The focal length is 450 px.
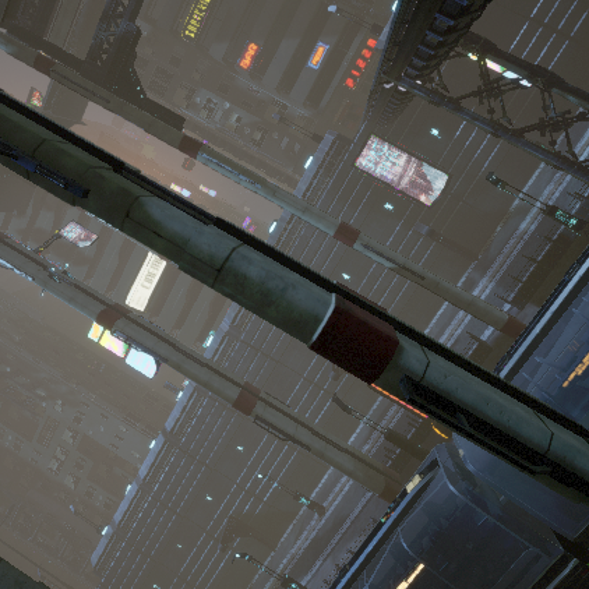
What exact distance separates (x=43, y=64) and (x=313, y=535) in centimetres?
3532

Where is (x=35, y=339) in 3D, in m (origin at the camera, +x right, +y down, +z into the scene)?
(-37.90, 6.53, 62.01)

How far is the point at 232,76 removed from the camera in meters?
44.4

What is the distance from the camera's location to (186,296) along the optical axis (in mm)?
49286

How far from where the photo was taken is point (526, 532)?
13003 mm

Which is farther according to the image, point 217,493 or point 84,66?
point 217,493

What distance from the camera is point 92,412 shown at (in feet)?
186

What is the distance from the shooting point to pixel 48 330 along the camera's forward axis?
64326 millimetres

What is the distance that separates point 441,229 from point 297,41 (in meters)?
22.3

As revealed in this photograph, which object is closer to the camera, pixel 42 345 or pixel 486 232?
pixel 486 232

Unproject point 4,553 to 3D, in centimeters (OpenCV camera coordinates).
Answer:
(-4828, 4282, 7217)

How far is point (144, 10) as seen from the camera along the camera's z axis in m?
40.8

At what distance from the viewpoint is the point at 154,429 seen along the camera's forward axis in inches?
2333

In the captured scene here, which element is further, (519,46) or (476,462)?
(519,46)

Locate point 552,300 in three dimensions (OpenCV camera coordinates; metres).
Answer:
(6.29, 0.10, 11.84)

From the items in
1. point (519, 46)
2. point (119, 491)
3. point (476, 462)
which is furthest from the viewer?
point (119, 491)

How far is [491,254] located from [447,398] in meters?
27.4

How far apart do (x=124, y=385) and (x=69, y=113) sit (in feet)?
125

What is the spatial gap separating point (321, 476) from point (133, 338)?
906 inches

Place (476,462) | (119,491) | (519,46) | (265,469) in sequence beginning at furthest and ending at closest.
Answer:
(119,491)
(265,469)
(519,46)
(476,462)

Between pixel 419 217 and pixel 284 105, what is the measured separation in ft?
66.3

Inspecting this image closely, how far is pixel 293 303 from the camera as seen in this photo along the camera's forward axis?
269 inches

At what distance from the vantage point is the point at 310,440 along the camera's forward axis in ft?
81.1
